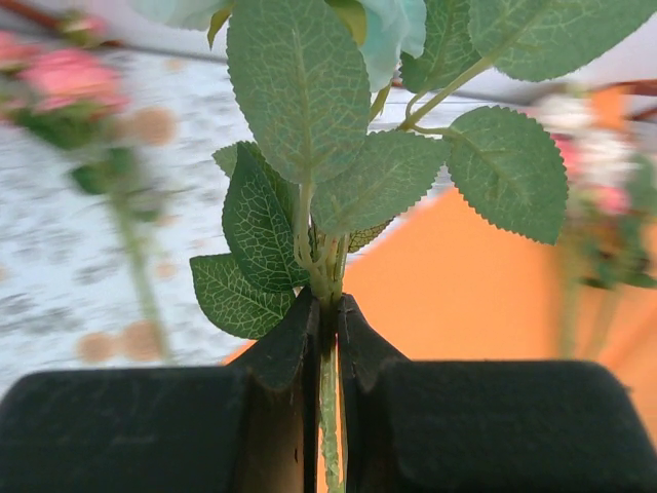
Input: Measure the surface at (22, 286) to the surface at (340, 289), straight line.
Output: ~346 millimetres
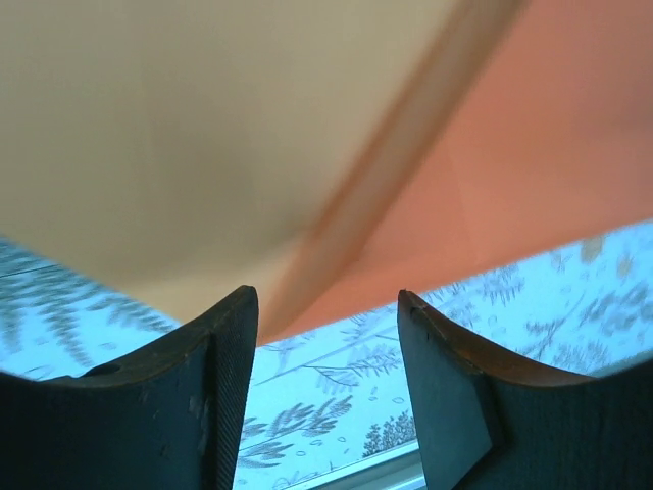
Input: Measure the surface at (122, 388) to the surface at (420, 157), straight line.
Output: ~177 millimetres
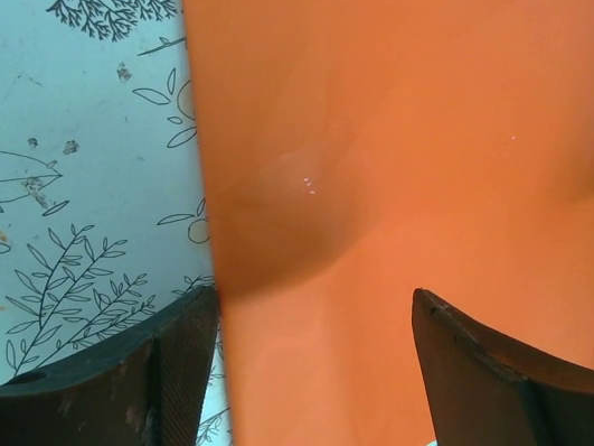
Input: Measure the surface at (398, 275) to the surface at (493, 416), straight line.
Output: ~112 millimetres
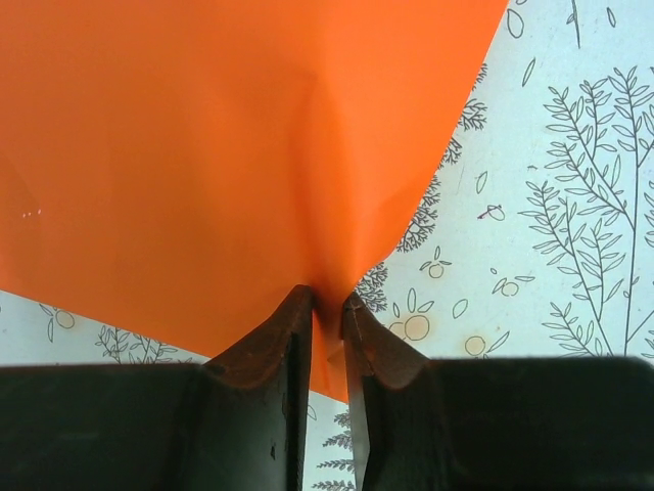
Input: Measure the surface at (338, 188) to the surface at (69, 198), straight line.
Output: ~100 millimetres
